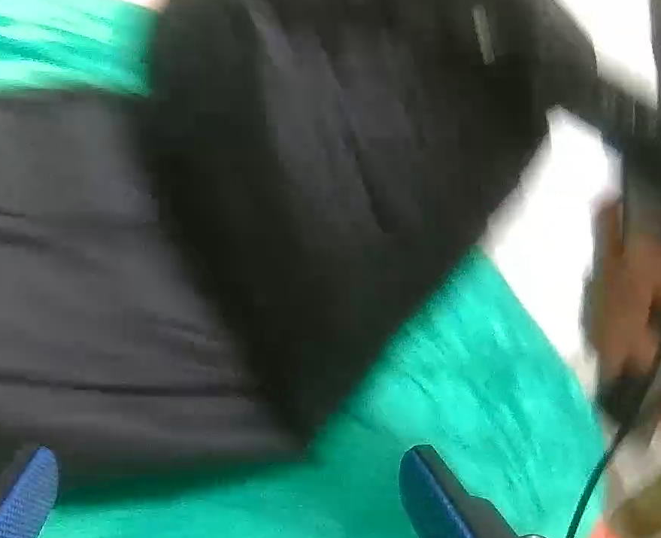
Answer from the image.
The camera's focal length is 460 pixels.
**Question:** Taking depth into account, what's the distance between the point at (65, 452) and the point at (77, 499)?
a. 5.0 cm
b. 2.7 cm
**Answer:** b

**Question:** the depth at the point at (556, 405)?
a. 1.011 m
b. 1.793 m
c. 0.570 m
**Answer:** c

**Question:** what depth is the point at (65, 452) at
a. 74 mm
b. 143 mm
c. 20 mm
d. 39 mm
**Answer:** b

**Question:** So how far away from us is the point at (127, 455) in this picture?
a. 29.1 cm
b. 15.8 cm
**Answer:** b

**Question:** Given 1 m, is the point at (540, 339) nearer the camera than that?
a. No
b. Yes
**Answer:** b

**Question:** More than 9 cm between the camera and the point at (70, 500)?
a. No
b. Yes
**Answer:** b

